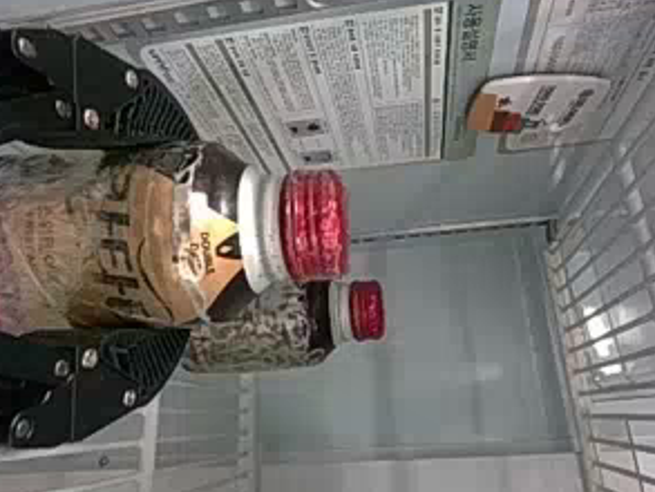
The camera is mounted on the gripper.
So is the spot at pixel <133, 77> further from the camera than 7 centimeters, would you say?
Yes.
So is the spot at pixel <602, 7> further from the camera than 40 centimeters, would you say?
No.
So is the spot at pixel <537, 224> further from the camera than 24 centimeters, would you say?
Yes.
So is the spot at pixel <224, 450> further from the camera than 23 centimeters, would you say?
Yes.
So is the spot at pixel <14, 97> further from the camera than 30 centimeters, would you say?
No.
